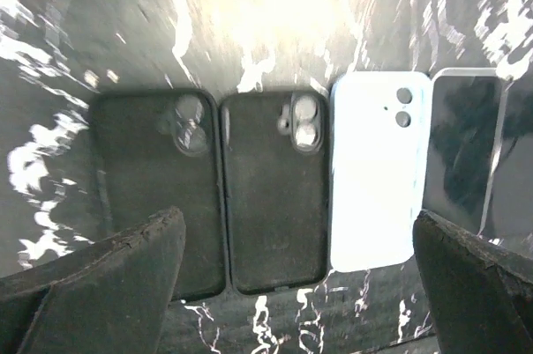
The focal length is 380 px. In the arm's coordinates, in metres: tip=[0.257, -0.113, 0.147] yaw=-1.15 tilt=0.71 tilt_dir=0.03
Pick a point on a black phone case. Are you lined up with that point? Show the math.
Black phone case: at (153, 178)
Spot straight below the gripper: (244, 158)
Gap right in the image ≈ -0.059 m
Gap up in the image ≈ -0.010 m
Image right, in the arm's axes = (cos(yaw), sin(yaw)) = (cos(-1.15), sin(-1.15)) = (0.408, -0.913)
Image up, in the arm's axes = (-sin(yaw), cos(yaw)) = (0.913, 0.408)
Move = gap right × image right + gap up × image up = -0.059 × (0.408, -0.913) + (-0.010) × (0.913, 0.408) = (-0.033, 0.050) m
New position = tip + move = (0.257, -0.113) + (-0.033, 0.050) = (0.224, -0.063) m
Distance to move = √((-0.033)² + 0.050²) = 0.060 m
Lined up (within 0.02 m)? 0.060 ≥ 0.02, so no
